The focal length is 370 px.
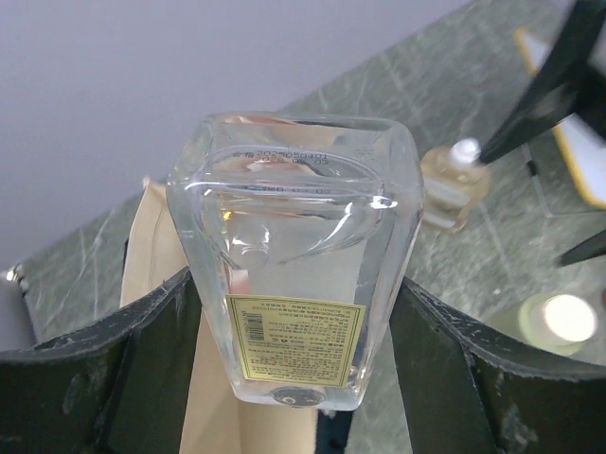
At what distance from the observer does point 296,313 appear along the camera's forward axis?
122mm

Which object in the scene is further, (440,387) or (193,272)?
(193,272)

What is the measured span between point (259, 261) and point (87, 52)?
0.470m

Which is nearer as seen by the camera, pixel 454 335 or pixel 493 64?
pixel 454 335

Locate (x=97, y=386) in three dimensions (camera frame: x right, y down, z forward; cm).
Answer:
(-3.7, 2.9, 6.7)

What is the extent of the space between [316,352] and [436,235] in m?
0.488

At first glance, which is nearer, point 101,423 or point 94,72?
point 101,423

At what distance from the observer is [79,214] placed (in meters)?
0.637

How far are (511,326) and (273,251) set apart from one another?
422 millimetres

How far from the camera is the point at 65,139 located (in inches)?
20.30

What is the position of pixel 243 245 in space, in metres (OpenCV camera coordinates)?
(-0.016, 0.004, 0.103)

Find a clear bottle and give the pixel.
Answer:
(295, 266)

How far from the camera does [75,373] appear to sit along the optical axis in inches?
2.38

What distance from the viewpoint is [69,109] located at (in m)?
0.484

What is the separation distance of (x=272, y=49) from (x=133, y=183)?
33.0cm

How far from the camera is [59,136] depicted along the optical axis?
50.6cm

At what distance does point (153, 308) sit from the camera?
98 mm

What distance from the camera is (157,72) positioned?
511mm
